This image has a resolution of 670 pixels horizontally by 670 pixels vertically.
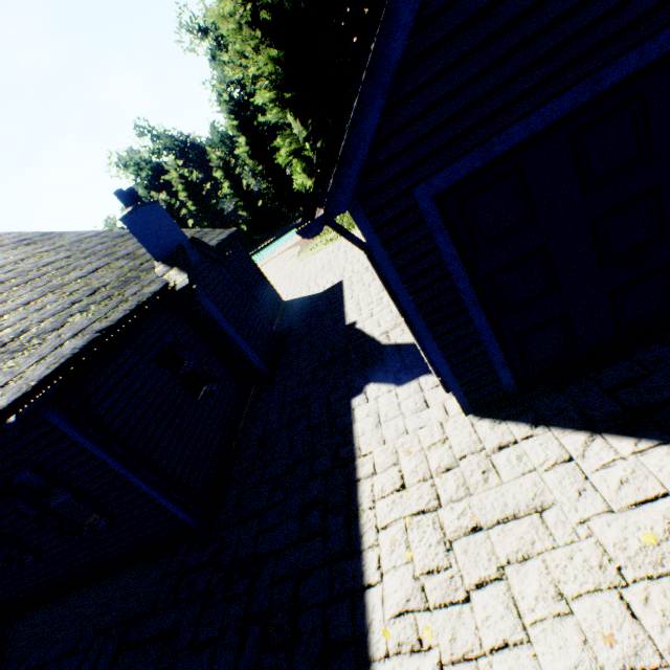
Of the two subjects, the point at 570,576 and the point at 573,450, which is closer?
the point at 570,576

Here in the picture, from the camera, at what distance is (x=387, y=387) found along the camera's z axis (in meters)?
6.05

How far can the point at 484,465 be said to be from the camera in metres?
3.94

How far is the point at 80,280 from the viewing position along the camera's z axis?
7.33m

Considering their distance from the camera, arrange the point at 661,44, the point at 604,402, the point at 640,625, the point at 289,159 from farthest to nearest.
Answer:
the point at 289,159
the point at 604,402
the point at 661,44
the point at 640,625

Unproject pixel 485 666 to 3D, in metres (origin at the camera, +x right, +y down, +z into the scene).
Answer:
(1.19, 2.63, 2.66)

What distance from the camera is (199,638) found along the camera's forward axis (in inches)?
166

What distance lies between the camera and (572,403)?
3.94m

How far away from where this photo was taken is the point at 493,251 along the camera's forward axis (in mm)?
3625

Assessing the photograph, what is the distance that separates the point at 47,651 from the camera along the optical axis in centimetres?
557

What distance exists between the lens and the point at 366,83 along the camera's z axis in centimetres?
246

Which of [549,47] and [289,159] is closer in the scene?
[549,47]

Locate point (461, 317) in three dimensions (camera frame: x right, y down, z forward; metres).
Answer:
(1.48, -0.20, 3.94)

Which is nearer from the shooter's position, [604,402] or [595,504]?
[595,504]

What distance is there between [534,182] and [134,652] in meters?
7.64

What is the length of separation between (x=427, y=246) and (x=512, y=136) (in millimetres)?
1192

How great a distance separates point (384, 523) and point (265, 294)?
10722 millimetres

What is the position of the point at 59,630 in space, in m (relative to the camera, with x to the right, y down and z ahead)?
(-4.78, 5.13, 5.81)

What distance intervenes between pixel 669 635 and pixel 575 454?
147cm

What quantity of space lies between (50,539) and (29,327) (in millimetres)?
3800

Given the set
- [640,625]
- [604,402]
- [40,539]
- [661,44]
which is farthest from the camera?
[40,539]

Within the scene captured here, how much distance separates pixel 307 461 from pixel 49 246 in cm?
901

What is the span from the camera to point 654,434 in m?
3.24
